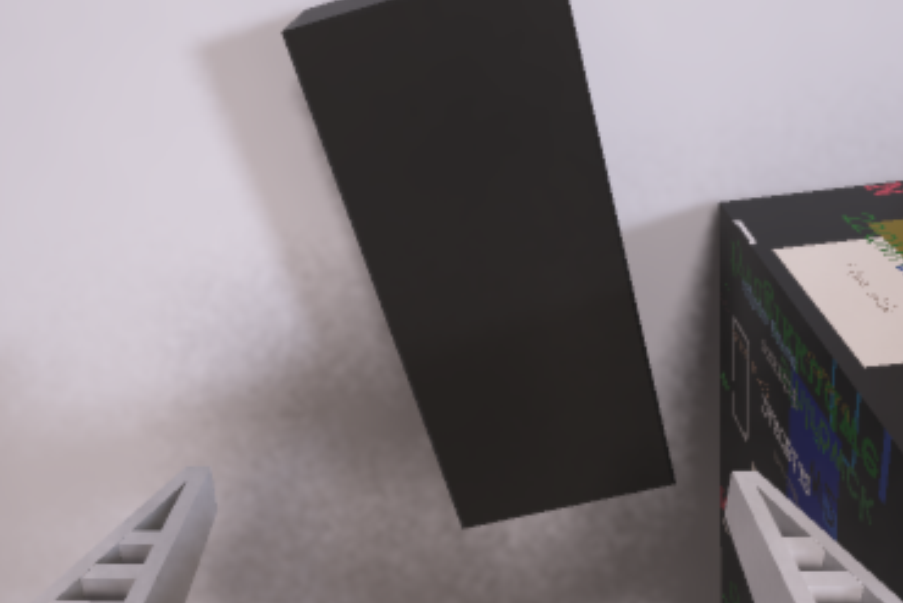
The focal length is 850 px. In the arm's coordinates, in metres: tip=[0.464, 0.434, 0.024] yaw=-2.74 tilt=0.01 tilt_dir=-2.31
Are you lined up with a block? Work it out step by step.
Block: at (489, 228)
Going straight down, the gripper lands at: (469, 329)
Gap right in the picture: about 0.003 m
Gap up in the picture: about 0.017 m
Picture right, in the arm's axes = (cos(yaw), sin(yaw)) = (cos(-2.74), sin(-2.74)) = (-0.920, -0.391)
Picture up, in the arm's axes = (-sin(yaw), cos(yaw)) = (0.391, -0.920)
Move = gap right * picture right + gap up * picture up = 0.003 * (-0.920, -0.391) + 0.017 * (0.391, -0.920) = (0.004, -0.017) m
Target = tip + move = (0.464, 0.434) + (0.004, -0.017) = (0.468, 0.417) m
Distance to move = sqrt(0.004^2 + (-0.017)^2) = 0.017 m
Lined up (within 0.02 m)? 0.017 < 0.02, so yes
